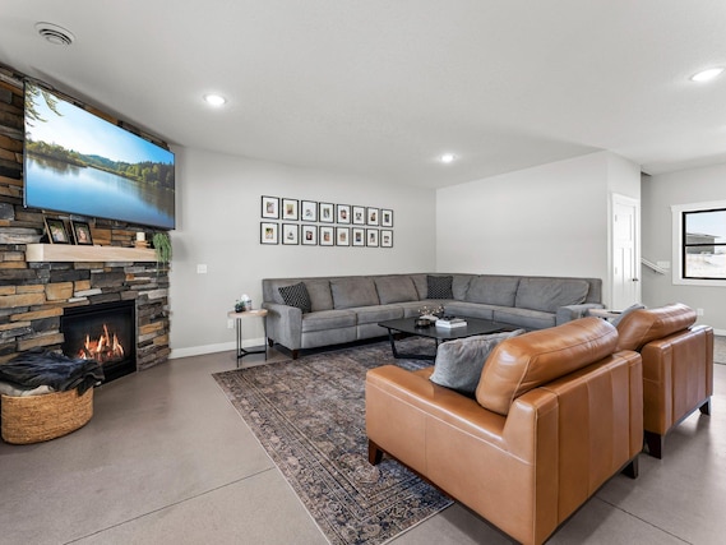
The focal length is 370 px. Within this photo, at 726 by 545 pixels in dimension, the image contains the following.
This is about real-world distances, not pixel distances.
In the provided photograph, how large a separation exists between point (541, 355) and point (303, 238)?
4.20 metres

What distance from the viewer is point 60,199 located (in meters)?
2.69

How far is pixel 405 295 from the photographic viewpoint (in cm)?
589

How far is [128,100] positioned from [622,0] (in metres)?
3.48

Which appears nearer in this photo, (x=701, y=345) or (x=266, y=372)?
(x=701, y=345)

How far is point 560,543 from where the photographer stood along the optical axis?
5.00ft

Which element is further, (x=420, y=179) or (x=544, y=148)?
(x=420, y=179)

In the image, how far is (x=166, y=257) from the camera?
3823 millimetres

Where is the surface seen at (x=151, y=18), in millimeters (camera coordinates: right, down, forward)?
(-1191, -1426, 1998)

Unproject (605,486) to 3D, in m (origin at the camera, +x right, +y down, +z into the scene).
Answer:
(1.23, 1.09, 1.92)

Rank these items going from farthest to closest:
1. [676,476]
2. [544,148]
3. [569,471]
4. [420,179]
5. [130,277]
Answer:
[420,179] → [544,148] → [130,277] → [676,476] → [569,471]

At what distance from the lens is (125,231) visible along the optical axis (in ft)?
11.5

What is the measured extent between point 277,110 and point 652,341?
327 cm

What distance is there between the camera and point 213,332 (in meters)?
4.48

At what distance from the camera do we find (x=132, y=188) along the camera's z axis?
3363 mm

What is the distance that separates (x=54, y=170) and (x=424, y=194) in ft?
17.8

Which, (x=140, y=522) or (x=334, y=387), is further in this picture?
(x=334, y=387)

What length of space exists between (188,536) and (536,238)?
5.36 meters

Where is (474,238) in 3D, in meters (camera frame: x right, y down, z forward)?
(1.88, -0.59, 6.31)

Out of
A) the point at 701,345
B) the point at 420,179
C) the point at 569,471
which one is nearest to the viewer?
the point at 569,471

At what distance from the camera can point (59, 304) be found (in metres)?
2.83

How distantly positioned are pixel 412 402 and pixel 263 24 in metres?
2.22

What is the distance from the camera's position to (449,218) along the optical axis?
670 cm
